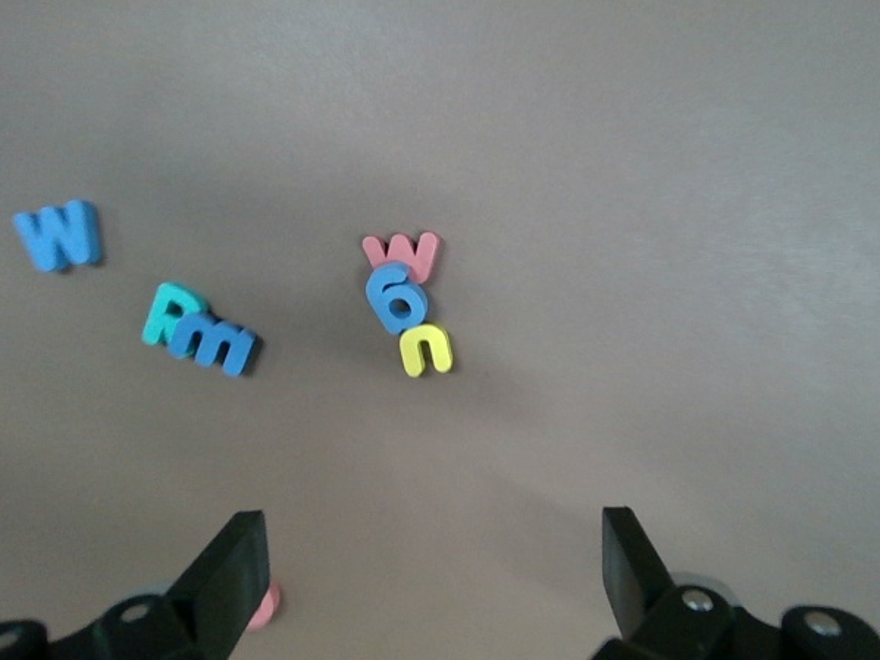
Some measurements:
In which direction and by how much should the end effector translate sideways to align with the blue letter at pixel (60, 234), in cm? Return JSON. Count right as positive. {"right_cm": -19.3}
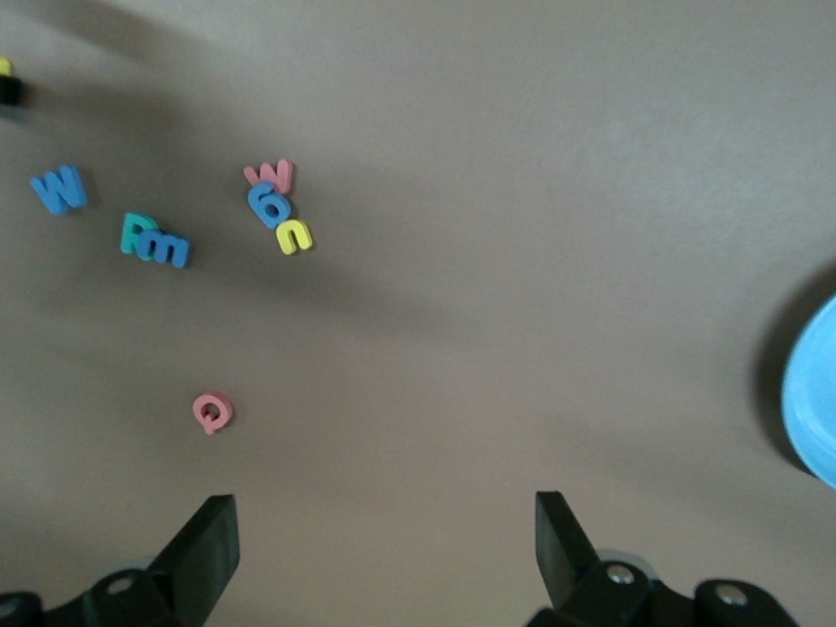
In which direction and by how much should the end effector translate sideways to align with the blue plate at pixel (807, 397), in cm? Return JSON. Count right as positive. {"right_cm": 29.6}
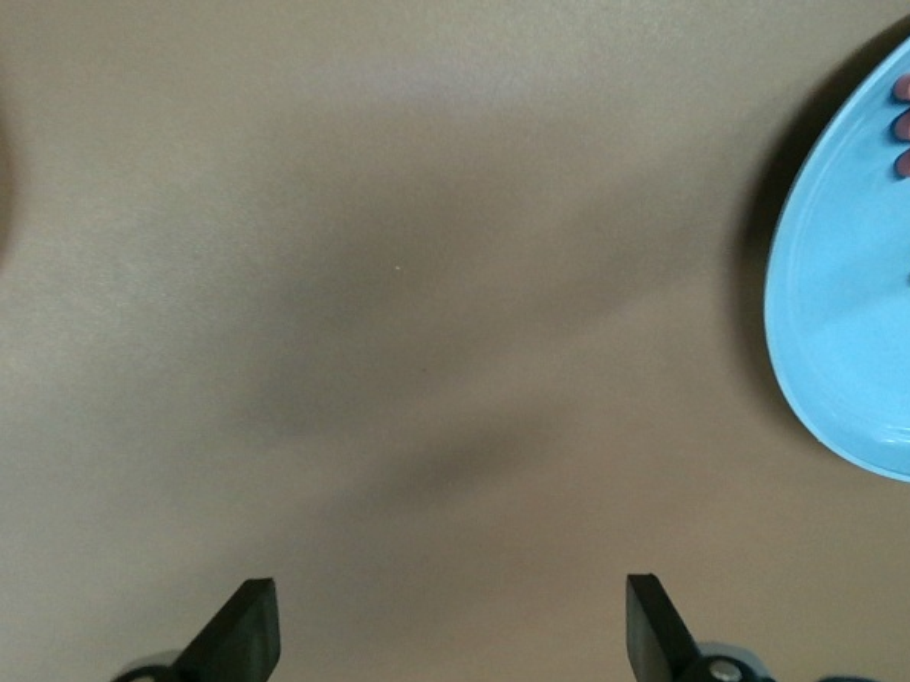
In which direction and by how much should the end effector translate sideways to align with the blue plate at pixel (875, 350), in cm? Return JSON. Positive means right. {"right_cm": 17.2}
